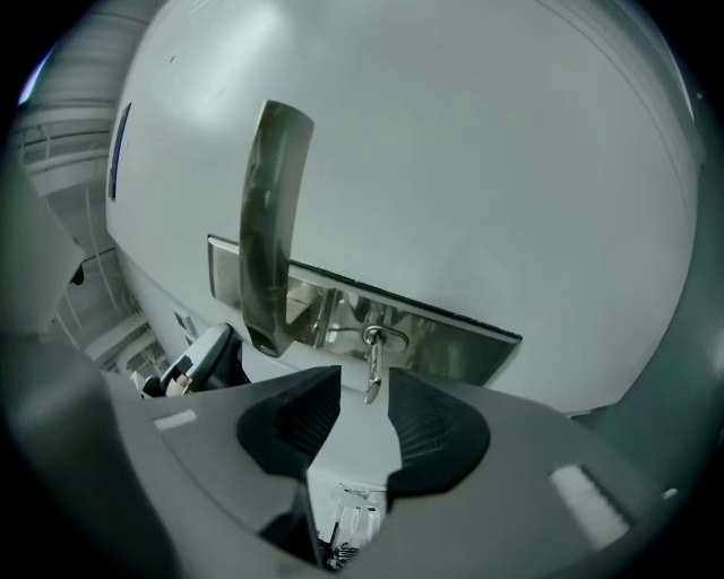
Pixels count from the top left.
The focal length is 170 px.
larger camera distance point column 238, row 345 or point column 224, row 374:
point column 238, row 345
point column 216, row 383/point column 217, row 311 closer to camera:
point column 216, row 383
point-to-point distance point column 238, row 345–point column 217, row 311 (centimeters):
5.2
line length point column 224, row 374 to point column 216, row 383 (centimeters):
1.6
